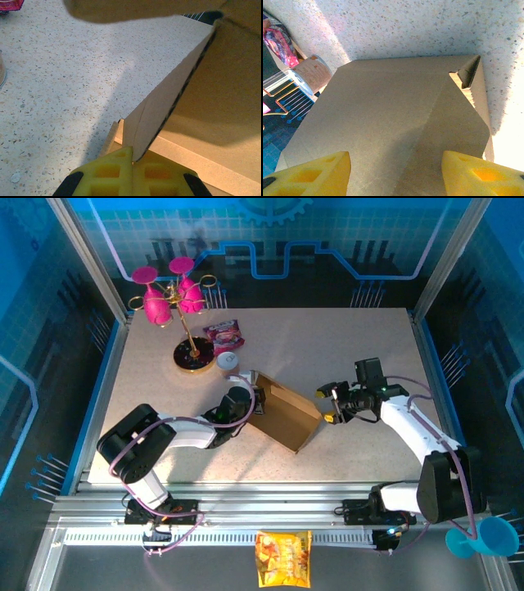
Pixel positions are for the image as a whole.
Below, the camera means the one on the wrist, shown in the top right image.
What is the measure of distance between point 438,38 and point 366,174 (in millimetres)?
134

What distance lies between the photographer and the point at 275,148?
0.701m

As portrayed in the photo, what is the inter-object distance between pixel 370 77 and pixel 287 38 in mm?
320

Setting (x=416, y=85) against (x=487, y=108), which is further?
(x=487, y=108)

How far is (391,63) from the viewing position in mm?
186

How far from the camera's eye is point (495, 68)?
141 millimetres

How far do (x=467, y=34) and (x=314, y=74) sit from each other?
31.9cm

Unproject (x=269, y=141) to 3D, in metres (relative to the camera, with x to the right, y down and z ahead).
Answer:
(-0.539, 0.189, 0.702)

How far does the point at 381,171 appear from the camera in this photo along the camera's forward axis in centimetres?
10.1

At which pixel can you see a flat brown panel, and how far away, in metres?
[393, 105], 0.129 metres

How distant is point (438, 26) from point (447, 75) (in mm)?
59

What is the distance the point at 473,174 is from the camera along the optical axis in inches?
2.53

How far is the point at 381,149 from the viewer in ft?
0.365

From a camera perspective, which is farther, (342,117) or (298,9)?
(298,9)

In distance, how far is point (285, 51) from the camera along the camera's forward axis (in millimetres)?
385

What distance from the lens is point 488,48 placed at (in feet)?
0.442

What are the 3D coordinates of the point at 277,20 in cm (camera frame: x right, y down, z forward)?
(-27.1, -18.1, 37.8)
